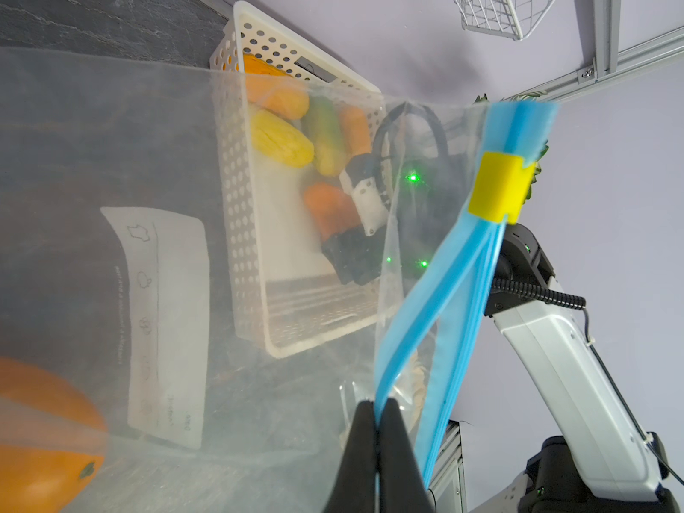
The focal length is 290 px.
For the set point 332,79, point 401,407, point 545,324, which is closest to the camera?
point 401,407

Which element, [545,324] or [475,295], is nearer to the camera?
[475,295]

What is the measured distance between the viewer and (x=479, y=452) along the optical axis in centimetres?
71.4

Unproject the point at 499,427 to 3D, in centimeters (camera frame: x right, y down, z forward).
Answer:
(38.9, 39.2, 67.5)

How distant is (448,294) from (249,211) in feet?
0.82

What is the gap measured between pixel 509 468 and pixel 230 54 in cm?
92.3

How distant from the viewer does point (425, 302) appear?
0.307 feet

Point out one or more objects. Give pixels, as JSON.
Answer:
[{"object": "yellow slider", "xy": [499, 187]}]

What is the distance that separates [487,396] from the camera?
0.69 meters

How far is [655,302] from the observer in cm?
48.3

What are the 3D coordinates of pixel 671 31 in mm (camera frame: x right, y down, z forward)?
(574, -367, 441)

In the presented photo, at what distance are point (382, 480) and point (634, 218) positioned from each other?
0.71 m

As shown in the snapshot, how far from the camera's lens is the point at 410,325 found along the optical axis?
0.315ft

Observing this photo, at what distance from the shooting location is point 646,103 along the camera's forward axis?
484 millimetres

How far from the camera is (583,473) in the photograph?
242 mm

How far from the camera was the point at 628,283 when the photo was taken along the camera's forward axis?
20.02 inches

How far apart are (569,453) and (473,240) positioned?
337mm

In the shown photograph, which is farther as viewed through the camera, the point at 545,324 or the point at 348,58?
the point at 348,58
